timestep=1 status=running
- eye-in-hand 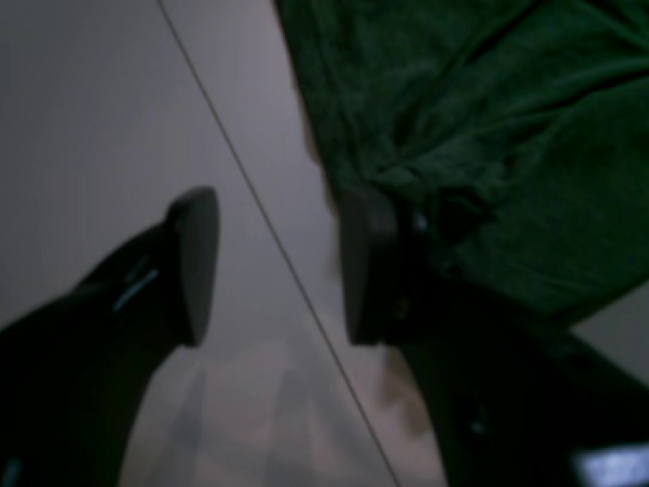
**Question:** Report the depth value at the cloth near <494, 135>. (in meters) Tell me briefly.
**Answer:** Depth: 0.219 meters.

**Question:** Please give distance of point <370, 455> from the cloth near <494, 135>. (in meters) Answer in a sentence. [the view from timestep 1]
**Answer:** It's about 0.189 meters.

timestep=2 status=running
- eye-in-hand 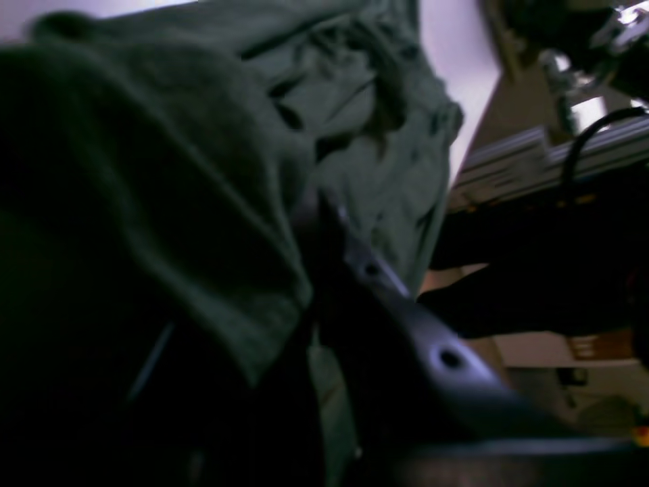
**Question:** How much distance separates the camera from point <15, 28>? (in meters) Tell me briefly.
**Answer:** Depth: 0.125 meters.

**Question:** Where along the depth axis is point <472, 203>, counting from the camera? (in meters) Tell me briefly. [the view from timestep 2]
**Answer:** Depth: 0.911 meters.

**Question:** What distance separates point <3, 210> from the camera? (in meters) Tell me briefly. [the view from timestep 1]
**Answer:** Approximately 0.176 meters.

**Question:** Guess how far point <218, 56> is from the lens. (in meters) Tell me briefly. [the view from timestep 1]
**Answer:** About 0.199 meters.

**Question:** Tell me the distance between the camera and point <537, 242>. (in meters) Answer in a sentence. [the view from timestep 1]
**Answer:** The depth is 0.216 meters.

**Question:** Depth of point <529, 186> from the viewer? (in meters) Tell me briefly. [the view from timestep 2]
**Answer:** Depth: 0.838 meters.

